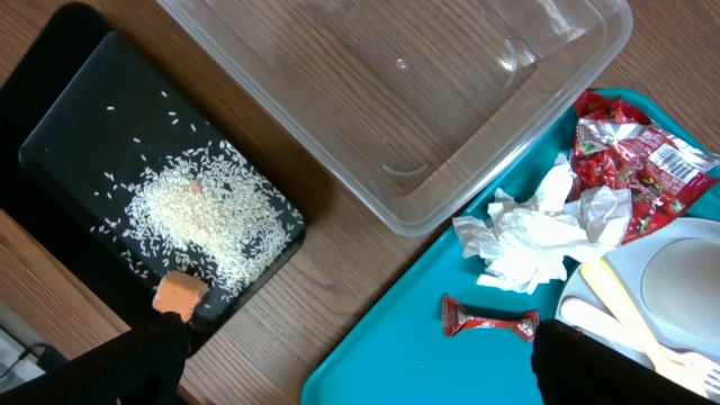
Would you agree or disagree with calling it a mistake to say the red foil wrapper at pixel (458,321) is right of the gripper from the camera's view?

Disagree.

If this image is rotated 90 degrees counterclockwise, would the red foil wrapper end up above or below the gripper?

Above.

